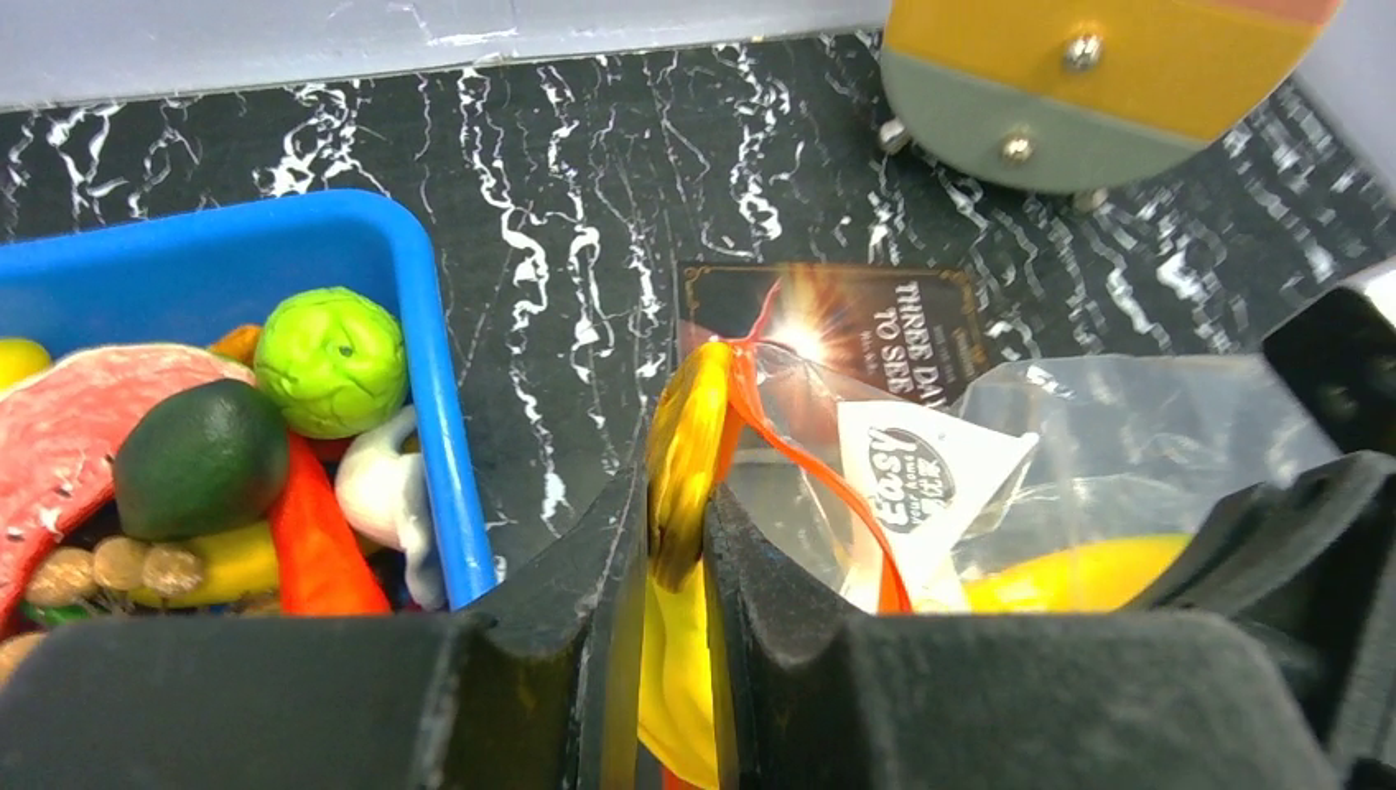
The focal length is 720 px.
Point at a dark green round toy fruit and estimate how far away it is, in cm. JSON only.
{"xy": [201, 464], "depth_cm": 26.5}
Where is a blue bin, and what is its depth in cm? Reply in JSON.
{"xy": [172, 278], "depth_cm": 33.2}
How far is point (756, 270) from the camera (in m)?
0.481
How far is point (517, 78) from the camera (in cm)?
55.0
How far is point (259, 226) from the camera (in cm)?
32.6
